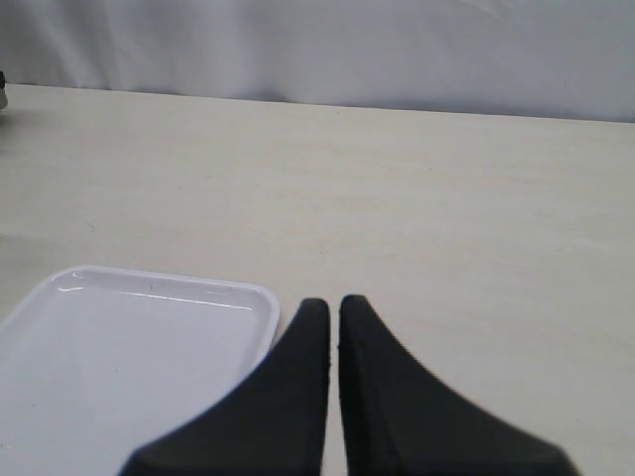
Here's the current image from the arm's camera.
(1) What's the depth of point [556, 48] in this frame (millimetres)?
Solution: I'd estimate 628 millimeters.
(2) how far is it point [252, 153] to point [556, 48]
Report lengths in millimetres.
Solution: Around 408 millimeters.
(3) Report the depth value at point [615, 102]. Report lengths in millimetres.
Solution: Point [615, 102] sits about 651 millimeters away.
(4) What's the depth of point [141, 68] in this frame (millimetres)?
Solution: Estimated at 769 millimeters.
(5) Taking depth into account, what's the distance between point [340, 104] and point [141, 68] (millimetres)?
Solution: Around 318 millimeters.
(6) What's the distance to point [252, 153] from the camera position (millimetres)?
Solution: 608 millimeters, roughly.
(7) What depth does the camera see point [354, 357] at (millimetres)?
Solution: Estimated at 87 millimeters.
